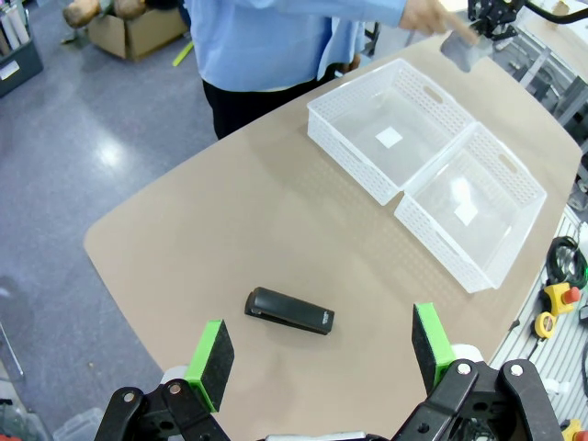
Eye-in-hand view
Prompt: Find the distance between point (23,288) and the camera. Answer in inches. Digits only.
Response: 46.9

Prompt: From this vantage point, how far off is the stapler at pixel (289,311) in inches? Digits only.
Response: 16.2

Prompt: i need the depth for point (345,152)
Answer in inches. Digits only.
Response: 21.0

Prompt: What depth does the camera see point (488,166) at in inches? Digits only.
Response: 24.5

